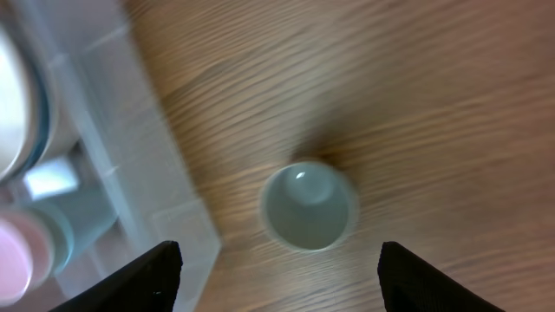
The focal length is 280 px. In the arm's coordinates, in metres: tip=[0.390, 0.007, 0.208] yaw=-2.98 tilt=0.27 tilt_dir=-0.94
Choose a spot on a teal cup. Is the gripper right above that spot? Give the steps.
Teal cup: pixel (309, 200)
Going straight down, the gripper lands at: (301, 150)
Error right in the picture ≈ 0.010 m
Error up in the picture ≈ -0.052 m
Picture right, in the arm's axes = (cos(yaw), sin(yaw)) = (cos(-2.98), sin(-2.98)) = (-0.987, -0.161)
Picture up, in the arm's axes = (-sin(yaw), cos(yaw)) = (0.161, -0.987)
Move = error right × picture right + error up × picture up = 0.010 × (-0.987, -0.161) + (-0.052) × (0.161, -0.987) = (-0.018, 0.050) m
Target = tip + move = (0.390, 0.007) + (-0.018, 0.050) = (0.372, 0.057) m
Distance to move = √((-0.018)² + 0.050²) = 0.053 m
Lined up (within 0.02 m)? 0.053 ≥ 0.02, so no
